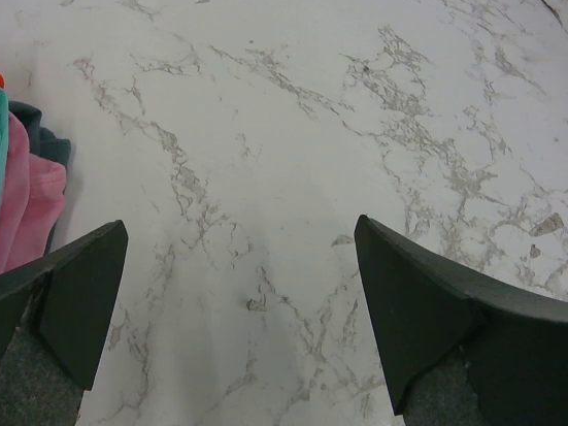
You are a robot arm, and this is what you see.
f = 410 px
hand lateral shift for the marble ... Right 1.0 centimeters
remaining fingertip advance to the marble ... 15.0 centimeters
